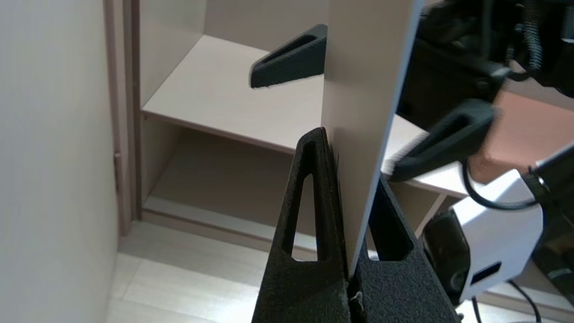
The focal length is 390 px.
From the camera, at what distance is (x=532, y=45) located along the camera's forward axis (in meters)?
0.261

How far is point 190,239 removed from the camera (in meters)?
1.116

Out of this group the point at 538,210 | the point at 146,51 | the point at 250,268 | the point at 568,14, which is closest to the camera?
the point at 568,14

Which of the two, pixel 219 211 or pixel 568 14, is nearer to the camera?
pixel 568 14

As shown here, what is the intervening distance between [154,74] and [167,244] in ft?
1.533

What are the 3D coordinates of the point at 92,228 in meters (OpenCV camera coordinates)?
(-0.425, 0.146, 0.862)

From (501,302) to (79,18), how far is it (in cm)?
134.0

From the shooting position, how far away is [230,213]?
3.762ft

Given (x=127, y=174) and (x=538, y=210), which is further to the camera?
(x=127, y=174)

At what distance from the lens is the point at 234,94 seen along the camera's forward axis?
1022mm

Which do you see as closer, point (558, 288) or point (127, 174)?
point (127, 174)

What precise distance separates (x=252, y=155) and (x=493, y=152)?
0.721 m

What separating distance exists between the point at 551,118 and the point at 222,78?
102.6cm

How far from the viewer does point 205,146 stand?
1.311m

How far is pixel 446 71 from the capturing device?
0.243 metres

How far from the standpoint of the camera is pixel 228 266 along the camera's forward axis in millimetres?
1087

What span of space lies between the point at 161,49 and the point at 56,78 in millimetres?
339

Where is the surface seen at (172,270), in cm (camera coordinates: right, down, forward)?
(-30.6, 28.9, 104.3)

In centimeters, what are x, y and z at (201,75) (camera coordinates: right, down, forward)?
(-22.8, -22.5, 104.2)

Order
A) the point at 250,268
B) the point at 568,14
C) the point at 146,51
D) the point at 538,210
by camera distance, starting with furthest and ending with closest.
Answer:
the point at 250,268
the point at 146,51
the point at 538,210
the point at 568,14

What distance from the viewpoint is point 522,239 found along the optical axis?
1.336 ft

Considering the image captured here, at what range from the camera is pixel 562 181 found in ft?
1.261

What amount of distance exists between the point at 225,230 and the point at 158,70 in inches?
18.34
